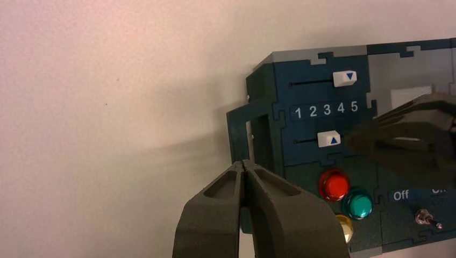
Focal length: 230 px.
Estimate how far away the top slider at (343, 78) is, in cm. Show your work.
Real size: about 2.0 cm
Endpoints: (333, 79), (356, 77)
Size in pixels = sqrt((356 - 333)^2 + (79 - 77)^2) = 23 px
Depth = focal length * real size / size in pixels = 230 * 2.0 / 23 = 20.0 cm
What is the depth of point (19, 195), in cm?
26.9
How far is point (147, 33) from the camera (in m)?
0.281
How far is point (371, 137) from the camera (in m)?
0.187
